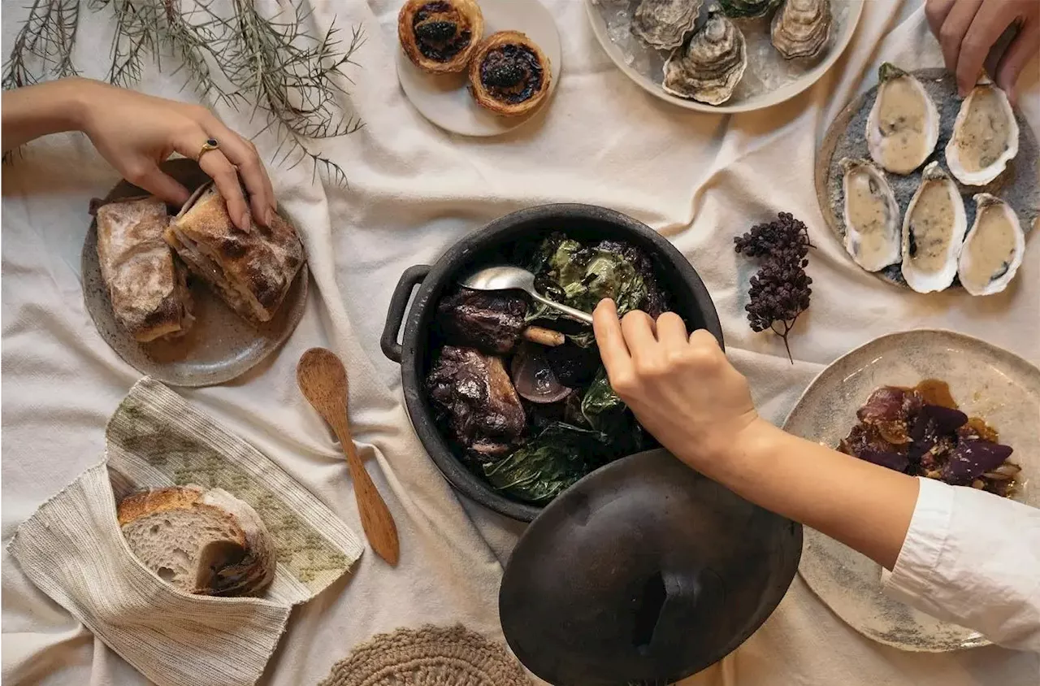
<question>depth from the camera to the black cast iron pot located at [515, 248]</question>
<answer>Around 97.4 centimetres.</answer>
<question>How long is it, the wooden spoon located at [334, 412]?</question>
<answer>Around 18.9 centimetres.</answer>
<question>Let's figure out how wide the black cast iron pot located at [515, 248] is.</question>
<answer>Around 21.5 centimetres.</answer>
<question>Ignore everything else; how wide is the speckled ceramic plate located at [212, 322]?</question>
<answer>Around 17.3 centimetres.</answer>
